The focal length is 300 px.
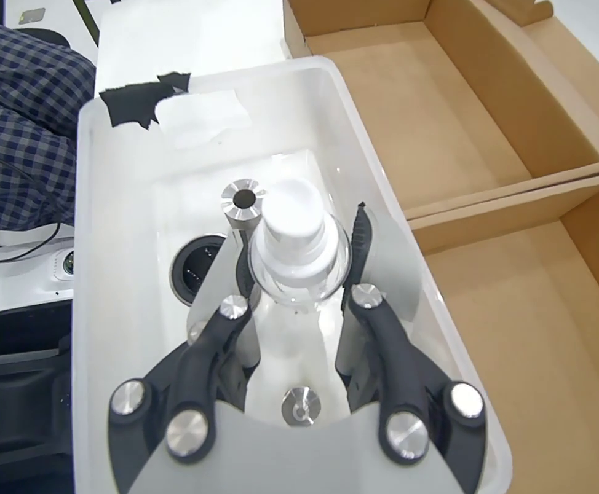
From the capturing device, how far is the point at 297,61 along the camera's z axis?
0.725ft

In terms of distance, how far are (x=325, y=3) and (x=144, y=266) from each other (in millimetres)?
366

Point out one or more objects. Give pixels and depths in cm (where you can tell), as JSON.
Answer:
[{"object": "metal sleeve", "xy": [241, 203], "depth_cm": 23.1}, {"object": "bin", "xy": [357, 121], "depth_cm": 19.8}, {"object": "black ring", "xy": [192, 271]}]

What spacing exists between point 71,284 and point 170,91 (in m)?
0.429

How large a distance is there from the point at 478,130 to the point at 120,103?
0.352 metres

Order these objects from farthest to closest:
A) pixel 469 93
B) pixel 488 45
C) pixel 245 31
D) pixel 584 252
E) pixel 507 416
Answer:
pixel 245 31
pixel 469 93
pixel 488 45
pixel 584 252
pixel 507 416

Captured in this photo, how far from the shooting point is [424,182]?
290 millimetres

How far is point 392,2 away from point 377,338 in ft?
1.485

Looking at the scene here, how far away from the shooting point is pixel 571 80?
368mm

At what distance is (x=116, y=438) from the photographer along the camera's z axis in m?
0.064

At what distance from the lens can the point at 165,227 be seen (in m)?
0.279

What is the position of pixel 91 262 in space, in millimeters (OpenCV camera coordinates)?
(-128, 9, 183)

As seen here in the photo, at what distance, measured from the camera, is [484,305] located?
24.5cm

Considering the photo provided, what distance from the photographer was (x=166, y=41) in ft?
1.240

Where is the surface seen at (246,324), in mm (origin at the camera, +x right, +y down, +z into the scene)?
(-16, 23, 89)

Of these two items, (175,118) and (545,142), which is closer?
(175,118)

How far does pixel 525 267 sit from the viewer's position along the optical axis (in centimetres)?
25.6

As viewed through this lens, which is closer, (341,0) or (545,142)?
(545,142)
